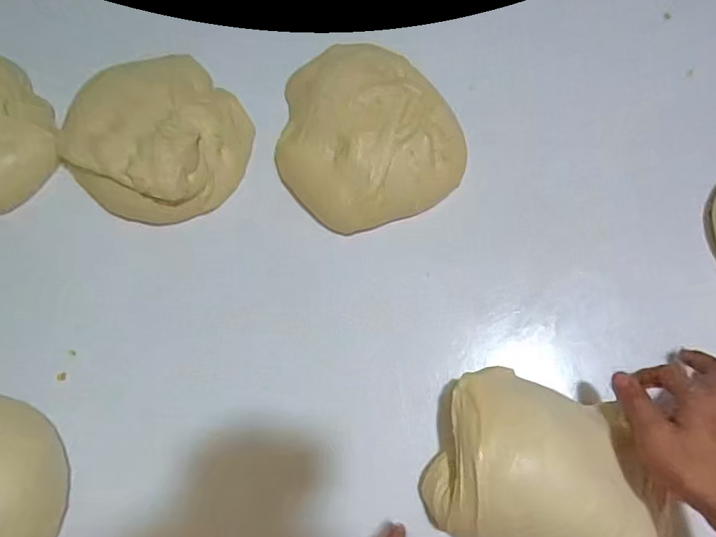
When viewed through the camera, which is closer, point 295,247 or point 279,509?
point 279,509

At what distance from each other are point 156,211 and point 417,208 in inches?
10.93

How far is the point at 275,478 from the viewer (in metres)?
0.537

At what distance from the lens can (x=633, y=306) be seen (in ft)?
1.765

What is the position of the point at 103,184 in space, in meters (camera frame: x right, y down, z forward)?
(-0.276, -0.092, 0.603)

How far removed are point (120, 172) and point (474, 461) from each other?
17.71 inches

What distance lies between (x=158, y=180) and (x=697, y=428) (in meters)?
0.537

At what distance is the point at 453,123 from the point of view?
0.583 meters

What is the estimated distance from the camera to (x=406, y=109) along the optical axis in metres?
0.561

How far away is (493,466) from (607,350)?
0.615 ft

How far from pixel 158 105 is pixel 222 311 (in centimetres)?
32.9

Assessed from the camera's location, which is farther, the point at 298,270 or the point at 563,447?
the point at 298,270

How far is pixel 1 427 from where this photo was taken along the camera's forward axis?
505 mm

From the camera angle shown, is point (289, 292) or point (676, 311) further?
point (289, 292)

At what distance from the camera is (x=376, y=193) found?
1.792 ft

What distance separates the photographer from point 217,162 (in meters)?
0.596

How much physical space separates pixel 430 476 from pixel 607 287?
262mm

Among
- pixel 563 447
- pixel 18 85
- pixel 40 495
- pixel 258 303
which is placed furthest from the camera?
pixel 258 303

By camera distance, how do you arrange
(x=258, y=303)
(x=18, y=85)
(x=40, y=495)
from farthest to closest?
(x=258, y=303)
(x=18, y=85)
(x=40, y=495)

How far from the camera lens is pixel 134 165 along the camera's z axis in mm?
563

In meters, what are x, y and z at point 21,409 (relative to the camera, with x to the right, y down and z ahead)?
(-0.314, 0.131, 0.524)

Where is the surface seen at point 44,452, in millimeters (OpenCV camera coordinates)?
(-299, 176, 535)

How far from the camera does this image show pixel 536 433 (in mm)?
443
